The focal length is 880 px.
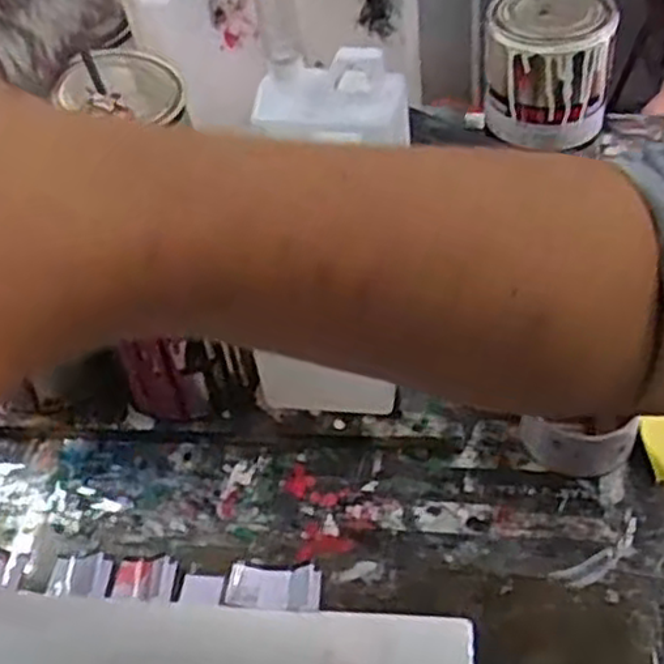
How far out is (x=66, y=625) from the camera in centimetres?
57.0

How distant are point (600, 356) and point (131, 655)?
15.48 inches

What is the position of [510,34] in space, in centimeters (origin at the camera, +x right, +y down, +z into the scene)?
(15.2, -25.2, 73.9)

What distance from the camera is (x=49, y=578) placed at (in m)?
0.60

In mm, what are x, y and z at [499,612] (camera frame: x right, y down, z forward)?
(105, 176, 544)

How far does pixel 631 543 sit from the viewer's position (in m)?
0.57

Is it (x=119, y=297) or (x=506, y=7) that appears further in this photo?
(x=506, y=7)

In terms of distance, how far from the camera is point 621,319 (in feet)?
0.93

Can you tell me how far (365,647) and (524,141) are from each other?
0.47 metres

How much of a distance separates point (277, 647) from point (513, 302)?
1.222 feet

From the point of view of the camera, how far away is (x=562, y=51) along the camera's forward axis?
0.73 m

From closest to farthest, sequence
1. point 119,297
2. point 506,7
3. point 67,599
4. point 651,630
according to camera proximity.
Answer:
point 119,297, point 651,630, point 67,599, point 506,7

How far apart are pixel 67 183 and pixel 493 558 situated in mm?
474

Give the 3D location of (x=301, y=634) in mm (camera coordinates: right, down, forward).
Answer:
(-19, 190, 550)

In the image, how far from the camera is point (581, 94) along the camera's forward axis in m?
0.75

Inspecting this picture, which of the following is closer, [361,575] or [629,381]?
[629,381]

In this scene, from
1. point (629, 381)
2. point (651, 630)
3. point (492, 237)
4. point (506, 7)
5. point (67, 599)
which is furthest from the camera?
point (506, 7)

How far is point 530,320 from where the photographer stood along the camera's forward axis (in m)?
0.26

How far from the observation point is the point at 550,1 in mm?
767

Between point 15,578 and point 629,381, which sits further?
point 15,578

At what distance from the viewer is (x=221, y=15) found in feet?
2.40

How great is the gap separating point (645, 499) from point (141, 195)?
51.2cm

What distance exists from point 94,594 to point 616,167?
445mm
